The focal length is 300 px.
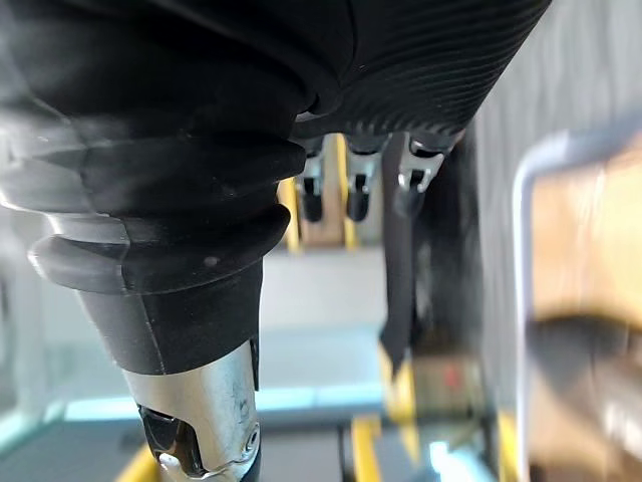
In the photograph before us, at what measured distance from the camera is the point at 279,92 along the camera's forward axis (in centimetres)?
5.9

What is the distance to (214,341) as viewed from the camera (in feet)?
0.252

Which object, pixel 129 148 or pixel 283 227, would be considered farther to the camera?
pixel 283 227

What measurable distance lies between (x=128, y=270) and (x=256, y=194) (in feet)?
0.097

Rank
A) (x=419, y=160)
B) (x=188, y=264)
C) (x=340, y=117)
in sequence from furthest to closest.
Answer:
(x=419, y=160), (x=340, y=117), (x=188, y=264)

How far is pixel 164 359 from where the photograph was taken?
73mm

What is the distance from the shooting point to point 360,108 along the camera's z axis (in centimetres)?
8.6

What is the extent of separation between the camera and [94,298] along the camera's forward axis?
6.2cm

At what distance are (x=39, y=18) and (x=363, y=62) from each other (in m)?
0.057

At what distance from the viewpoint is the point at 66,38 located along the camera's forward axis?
3.9cm

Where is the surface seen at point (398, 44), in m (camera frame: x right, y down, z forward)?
(0.018, -0.044, 0.064)

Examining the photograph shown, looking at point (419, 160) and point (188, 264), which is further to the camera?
point (419, 160)

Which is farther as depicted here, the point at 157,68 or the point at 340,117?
the point at 340,117

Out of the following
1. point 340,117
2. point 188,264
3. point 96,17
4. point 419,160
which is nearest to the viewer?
point 96,17

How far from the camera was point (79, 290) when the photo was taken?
0.060 metres

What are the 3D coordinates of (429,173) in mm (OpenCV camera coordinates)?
(60, -41, 154)

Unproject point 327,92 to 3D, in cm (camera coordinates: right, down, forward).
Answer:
(0.3, -3.6, 6.8)

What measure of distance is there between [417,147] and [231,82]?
0.103 m

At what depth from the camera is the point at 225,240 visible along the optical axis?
0.063 metres

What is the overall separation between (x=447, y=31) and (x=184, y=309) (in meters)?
0.082

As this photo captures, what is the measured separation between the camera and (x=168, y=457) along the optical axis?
0.085m

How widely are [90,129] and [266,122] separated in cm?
3.0
